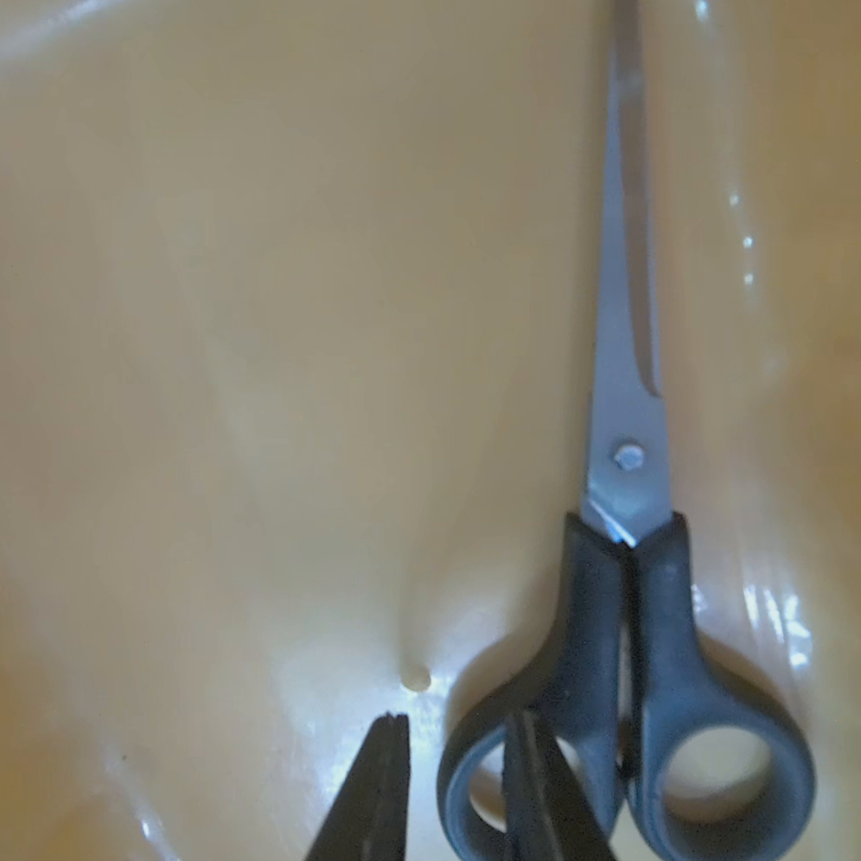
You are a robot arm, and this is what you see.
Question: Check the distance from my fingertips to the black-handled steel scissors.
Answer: Close to 0.039m.

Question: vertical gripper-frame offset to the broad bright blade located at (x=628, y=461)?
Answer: I'd say 0.039m up.

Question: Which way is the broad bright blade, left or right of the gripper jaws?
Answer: I'm going with right.

